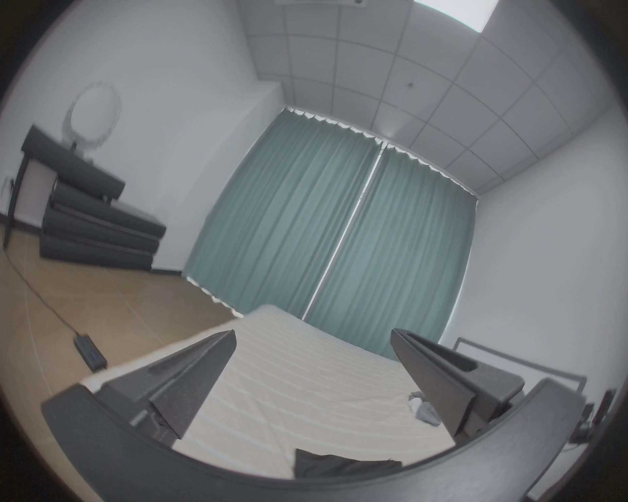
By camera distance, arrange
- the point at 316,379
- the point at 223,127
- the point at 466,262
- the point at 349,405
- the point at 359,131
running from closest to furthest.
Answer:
the point at 349,405 < the point at 316,379 < the point at 223,127 < the point at 466,262 < the point at 359,131

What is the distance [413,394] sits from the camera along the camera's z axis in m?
0.675

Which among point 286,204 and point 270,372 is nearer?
point 270,372

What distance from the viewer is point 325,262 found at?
6.088 ft

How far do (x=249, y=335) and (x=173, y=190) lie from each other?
5.778 ft

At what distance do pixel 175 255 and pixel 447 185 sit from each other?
3668 mm

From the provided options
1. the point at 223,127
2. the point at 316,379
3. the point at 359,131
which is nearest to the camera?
the point at 316,379

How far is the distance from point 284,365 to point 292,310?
1147mm

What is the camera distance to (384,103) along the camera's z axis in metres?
1.476

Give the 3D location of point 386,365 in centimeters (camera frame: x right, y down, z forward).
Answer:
(59.0, 92.7, 114.8)

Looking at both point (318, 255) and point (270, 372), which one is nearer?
point (270, 372)

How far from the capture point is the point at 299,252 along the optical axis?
6.202 ft

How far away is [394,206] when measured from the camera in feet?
6.178

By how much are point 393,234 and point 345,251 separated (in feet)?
1.986

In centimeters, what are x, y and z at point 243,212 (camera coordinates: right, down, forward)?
(-86.2, -47.9, 199.2)

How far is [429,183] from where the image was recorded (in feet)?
6.262

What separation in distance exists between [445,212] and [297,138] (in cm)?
223.2

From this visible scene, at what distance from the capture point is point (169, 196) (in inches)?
57.73

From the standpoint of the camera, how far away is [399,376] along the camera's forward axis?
0.980m

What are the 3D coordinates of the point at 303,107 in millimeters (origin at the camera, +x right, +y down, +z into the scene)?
(-146, -2155, 2052)

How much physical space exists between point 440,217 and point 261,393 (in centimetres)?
244.6

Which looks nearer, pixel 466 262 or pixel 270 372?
pixel 270 372

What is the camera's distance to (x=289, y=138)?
209.2 cm
